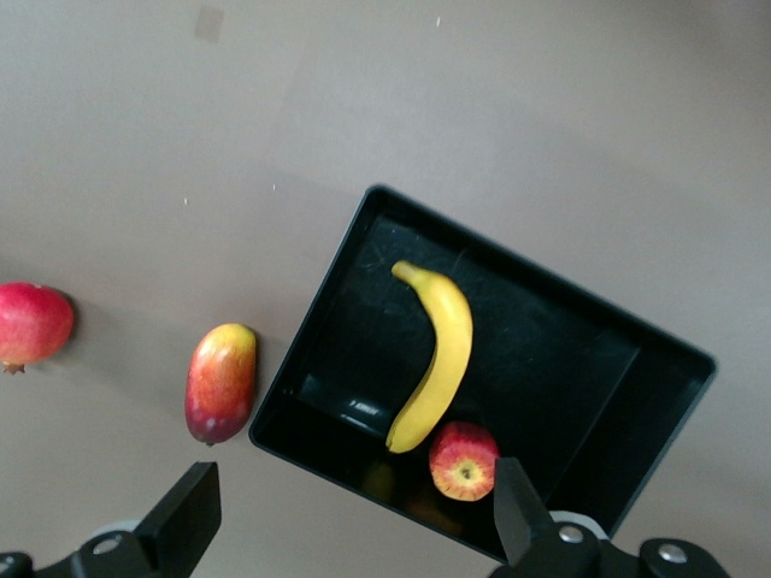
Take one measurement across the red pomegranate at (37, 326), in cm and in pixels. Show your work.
True size ≈ 7.1 cm
Opposite edges: (37, 285), (37, 361)
Size in the image = 361 − 285 = 76 px
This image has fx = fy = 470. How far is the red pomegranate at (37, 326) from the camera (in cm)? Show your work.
Distance from the camera = focal length × true size / size in the image = 470 × 7.1 / 76 = 43.9 cm
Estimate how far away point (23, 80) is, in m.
0.443
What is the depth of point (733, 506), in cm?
49.8
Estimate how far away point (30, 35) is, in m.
0.437
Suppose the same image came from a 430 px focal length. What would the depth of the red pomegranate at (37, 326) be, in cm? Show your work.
Distance from the camera = focal length × true size / size in the image = 430 × 7.1 / 76 = 40.2 cm
